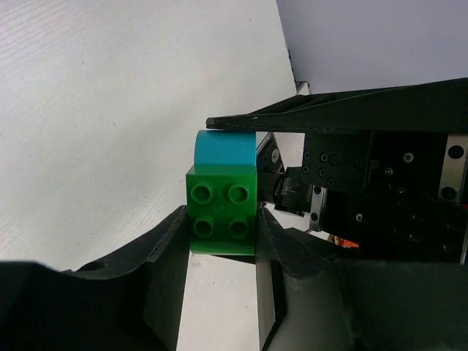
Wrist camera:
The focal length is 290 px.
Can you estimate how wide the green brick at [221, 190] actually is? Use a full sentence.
To grasp the green brick at [221, 190], the gripper must open about 3 centimeters.

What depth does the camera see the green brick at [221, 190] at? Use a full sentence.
In this image, the depth of the green brick at [221, 190] is roughly 13 centimeters.

